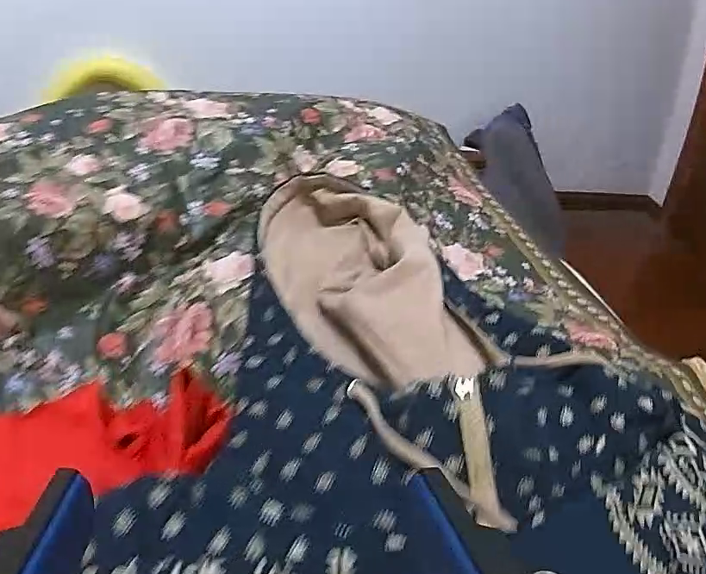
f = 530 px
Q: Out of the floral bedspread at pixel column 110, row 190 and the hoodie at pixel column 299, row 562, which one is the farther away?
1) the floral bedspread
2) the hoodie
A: 1
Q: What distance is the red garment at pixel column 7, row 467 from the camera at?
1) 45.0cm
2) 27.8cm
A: 2
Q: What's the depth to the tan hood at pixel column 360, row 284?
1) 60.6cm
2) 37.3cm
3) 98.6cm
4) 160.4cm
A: 2
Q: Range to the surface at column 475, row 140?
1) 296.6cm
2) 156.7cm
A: 2
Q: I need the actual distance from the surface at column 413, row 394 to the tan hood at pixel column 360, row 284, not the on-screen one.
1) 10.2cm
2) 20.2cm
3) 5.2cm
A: 1
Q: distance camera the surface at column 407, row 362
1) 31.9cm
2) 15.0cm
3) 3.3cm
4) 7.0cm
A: 1
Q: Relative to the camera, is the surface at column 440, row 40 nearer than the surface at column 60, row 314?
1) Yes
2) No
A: 2
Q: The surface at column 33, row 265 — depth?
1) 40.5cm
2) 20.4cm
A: 1
